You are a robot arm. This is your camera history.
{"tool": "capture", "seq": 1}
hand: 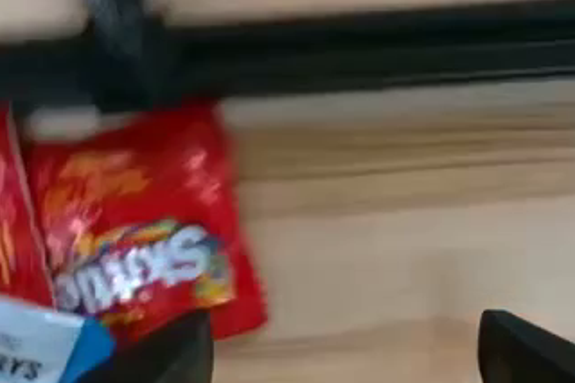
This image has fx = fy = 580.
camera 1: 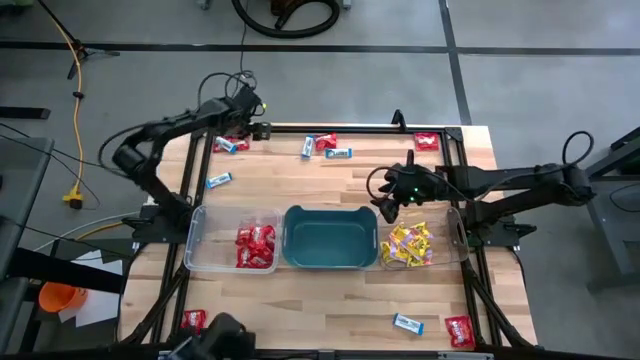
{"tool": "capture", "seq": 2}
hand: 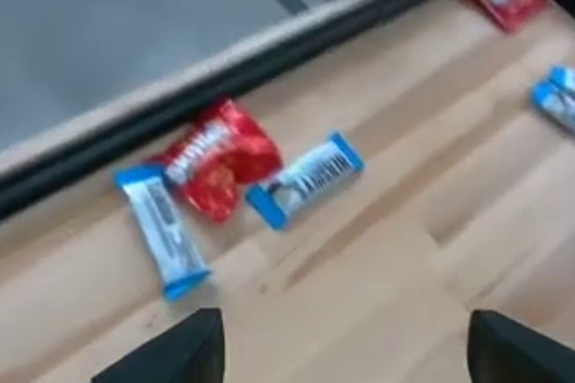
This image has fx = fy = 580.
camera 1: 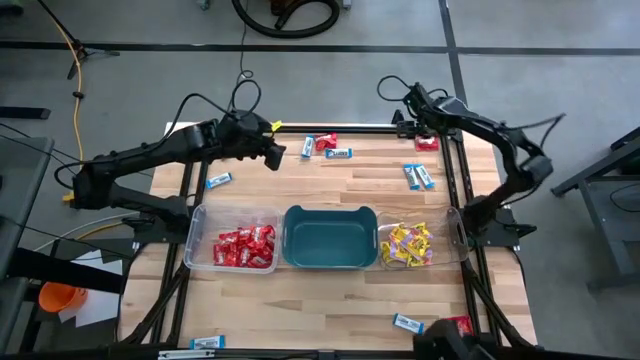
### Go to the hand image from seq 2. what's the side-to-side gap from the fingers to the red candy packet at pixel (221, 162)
Left by 2.5 in

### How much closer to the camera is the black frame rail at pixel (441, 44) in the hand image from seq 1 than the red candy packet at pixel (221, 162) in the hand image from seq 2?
8.8 in

